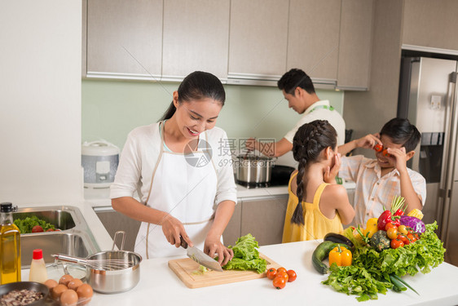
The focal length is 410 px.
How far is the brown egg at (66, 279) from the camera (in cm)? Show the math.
Endpoints: (69, 274), (60, 284)
True size ≈ 3.2 cm
Size in the image = √((69 − 60)² + (284 − 274)²) = 13 px
Distance from the camera = focal length × true size ÷ size in the image = 410 × 3.2 ÷ 13 = 100.9 cm
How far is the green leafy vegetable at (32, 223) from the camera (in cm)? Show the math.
Endpoints: (13, 220), (56, 229)
True size ≈ 17.5 cm
Size in the image = √((56 − 13)² + (229 − 220)²) = 44 px
Distance from the camera = focal length × true size ÷ size in the image = 410 × 17.5 ÷ 44 = 163.1 cm
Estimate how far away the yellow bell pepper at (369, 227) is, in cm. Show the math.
Endpoints: (375, 217), (368, 237)
True size ≈ 6.7 cm
Size in the image = √((375 − 368)² + (237 − 217)²) = 21 px
Distance from the camera = focal length × true size ÷ size in the image = 410 × 6.7 ÷ 21 = 130.8 cm
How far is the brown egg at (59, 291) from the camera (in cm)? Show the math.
Endpoints: (64, 285), (53, 297)
True size ≈ 3.8 cm
Size in the image = √((64 − 53)² + (297 − 285)²) = 16 px
Distance from the camera = focal length × true size ÷ size in the image = 410 × 3.8 ÷ 16 = 97.4 cm
